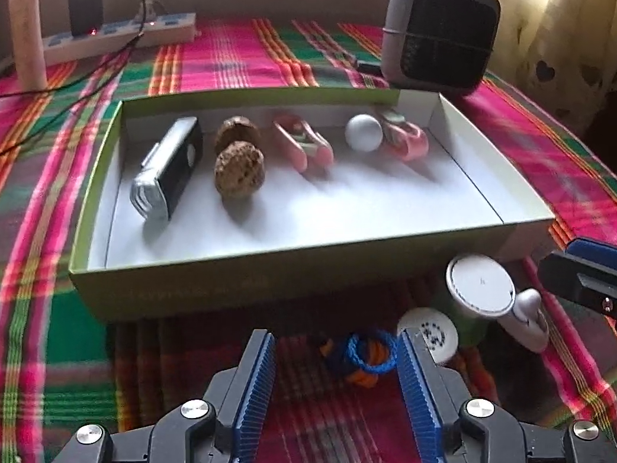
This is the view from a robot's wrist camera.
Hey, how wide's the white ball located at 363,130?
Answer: ~0.025 meters
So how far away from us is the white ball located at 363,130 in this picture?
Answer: ~0.237 meters
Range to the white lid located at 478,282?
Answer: ~0.148 meters
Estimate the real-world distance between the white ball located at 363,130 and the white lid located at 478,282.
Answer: ~0.135 meters
